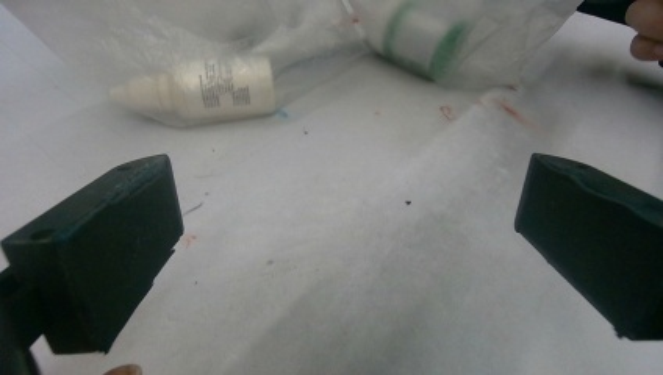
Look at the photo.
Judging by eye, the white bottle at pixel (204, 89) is eighteen centimetres from the camera.
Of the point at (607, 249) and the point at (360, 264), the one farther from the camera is the point at (360, 264).
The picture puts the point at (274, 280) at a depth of fourteen centimetres.
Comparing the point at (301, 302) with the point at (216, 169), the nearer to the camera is the point at (301, 302).
